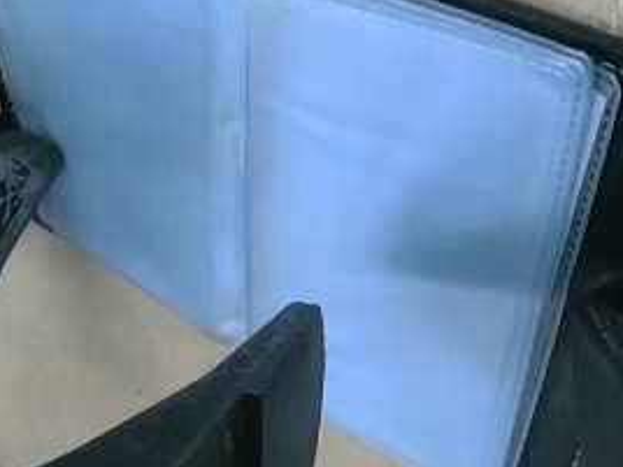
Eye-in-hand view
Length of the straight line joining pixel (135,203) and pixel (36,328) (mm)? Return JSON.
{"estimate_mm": 99}

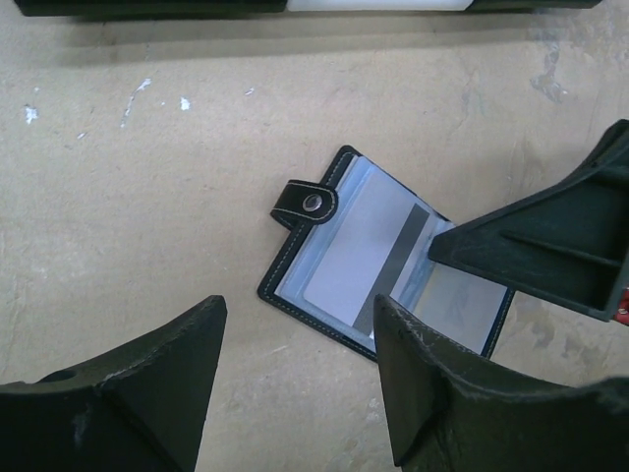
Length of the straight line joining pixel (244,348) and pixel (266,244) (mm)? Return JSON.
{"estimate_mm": 58}

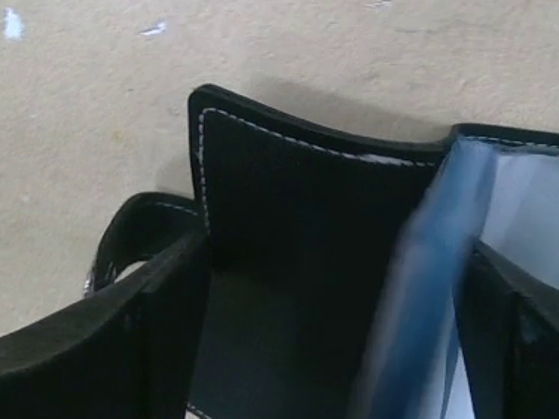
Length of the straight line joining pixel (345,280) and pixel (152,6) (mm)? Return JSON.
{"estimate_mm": 81}

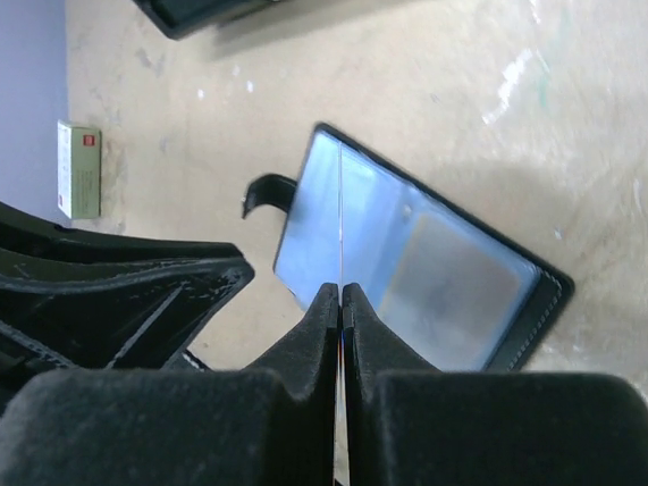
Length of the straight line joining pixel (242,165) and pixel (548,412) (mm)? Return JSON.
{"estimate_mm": 306}

